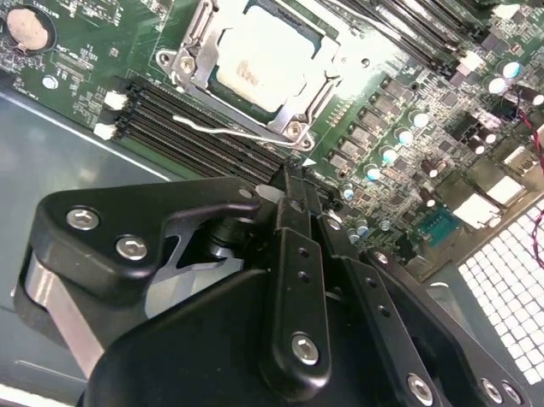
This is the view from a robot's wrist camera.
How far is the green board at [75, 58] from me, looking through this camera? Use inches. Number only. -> 7.3
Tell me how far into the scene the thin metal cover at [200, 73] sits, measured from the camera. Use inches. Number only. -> 7.2
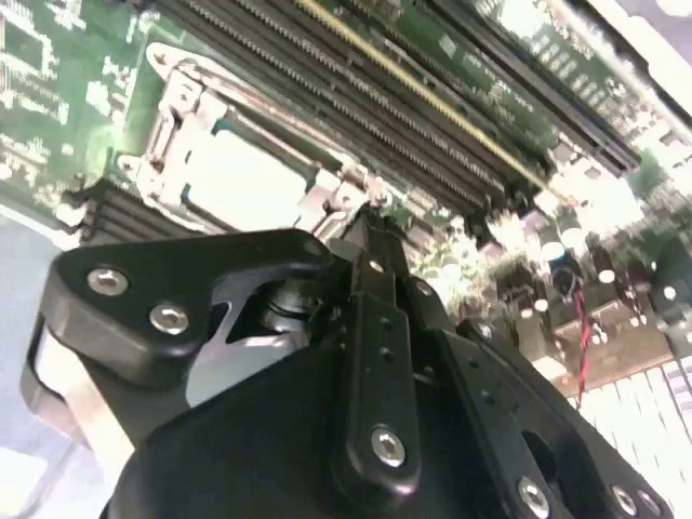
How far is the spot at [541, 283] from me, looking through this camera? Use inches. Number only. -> 7.4
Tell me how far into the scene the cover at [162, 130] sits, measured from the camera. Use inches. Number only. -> 6.4
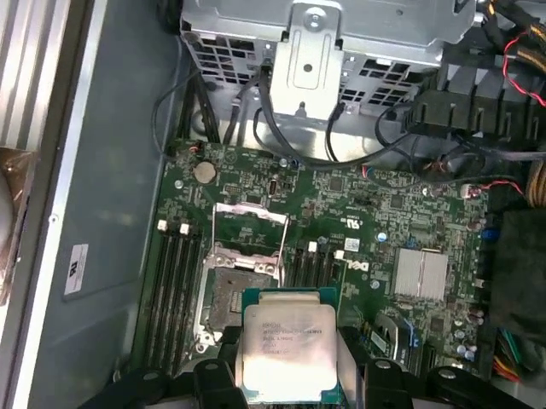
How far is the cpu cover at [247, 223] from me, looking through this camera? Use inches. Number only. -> 12.4
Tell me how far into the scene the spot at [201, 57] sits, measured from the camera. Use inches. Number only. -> 11.3
